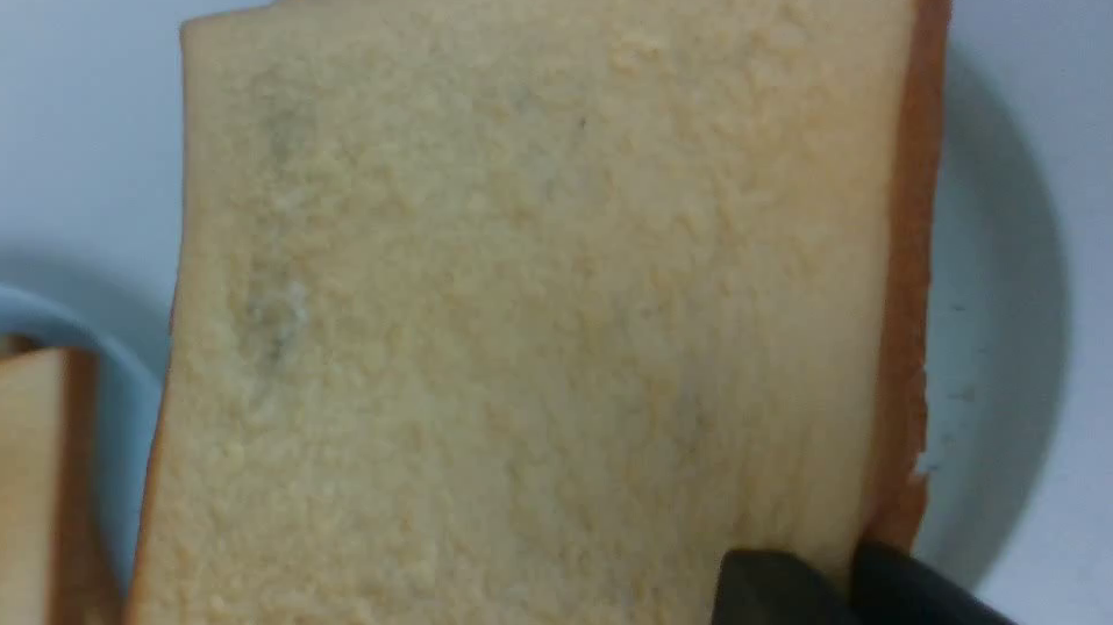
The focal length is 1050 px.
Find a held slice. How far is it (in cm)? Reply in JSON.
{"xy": [537, 344], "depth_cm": 13.2}
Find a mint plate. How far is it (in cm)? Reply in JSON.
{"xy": [991, 344], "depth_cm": 23.0}
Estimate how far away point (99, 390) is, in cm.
26.1
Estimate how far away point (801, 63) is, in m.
0.118
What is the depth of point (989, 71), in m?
0.243
